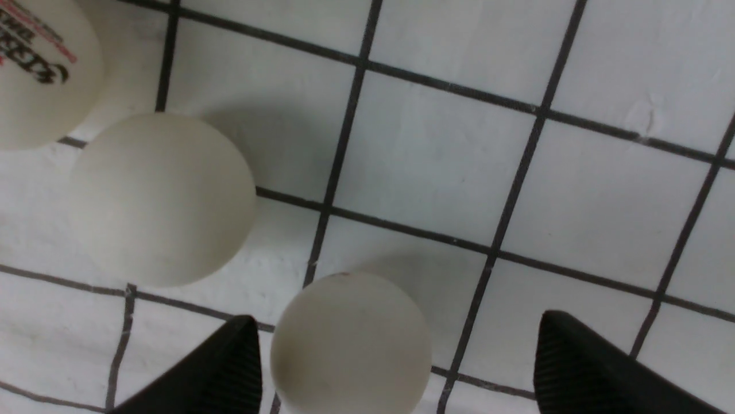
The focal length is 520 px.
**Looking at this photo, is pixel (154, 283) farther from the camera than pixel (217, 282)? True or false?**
False.

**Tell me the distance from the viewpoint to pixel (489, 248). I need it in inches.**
5.7 inches.

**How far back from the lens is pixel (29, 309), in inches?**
5.9 inches.

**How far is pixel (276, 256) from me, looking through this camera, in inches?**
5.7 inches.

